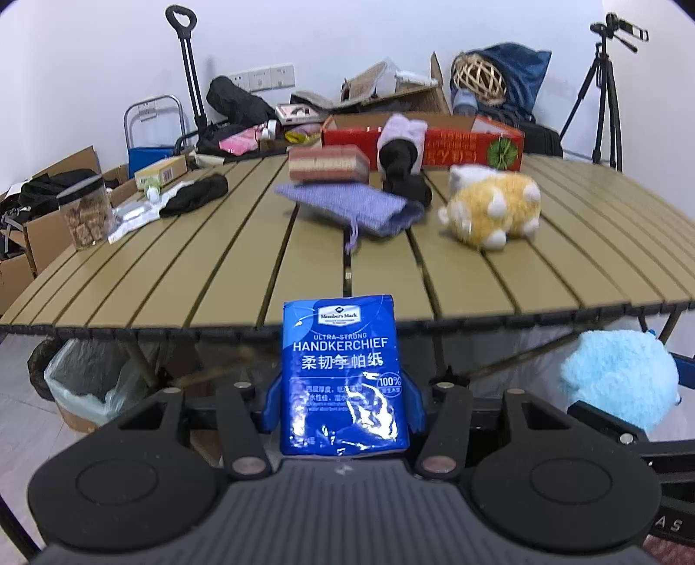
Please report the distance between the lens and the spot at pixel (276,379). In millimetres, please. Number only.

122

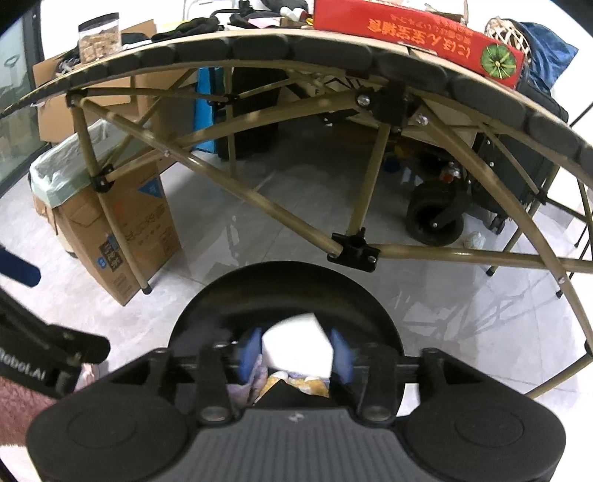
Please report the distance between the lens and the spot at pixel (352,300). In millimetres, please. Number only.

287

